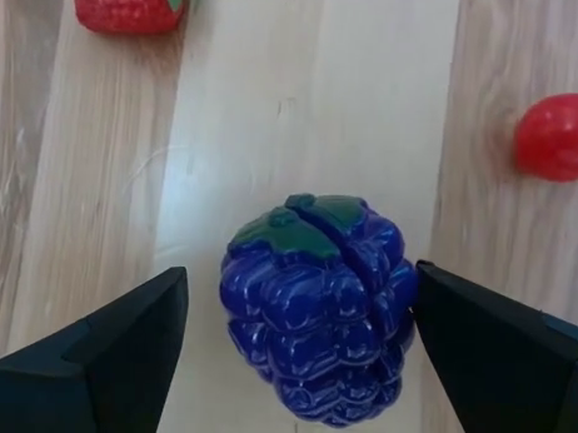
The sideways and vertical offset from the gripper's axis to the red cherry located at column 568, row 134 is 7.3 centimeters right and 3.8 centimeters up.
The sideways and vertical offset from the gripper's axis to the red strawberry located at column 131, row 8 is 4.6 centimeters left and 7.1 centimeters up.
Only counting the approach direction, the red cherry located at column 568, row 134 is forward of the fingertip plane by 1.2 centimeters.
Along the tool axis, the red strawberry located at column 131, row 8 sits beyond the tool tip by 3.0 centimeters.
